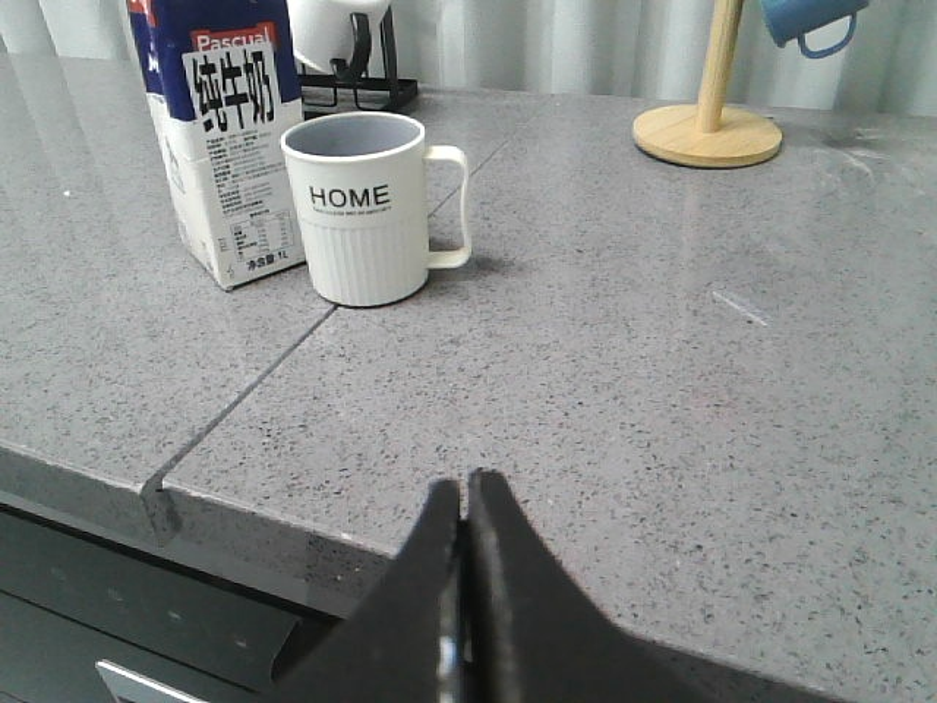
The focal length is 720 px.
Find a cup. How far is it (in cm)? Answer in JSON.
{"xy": [356, 164], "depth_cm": 38.5}
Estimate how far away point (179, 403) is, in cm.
37.2
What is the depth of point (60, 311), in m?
0.451
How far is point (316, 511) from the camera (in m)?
0.307
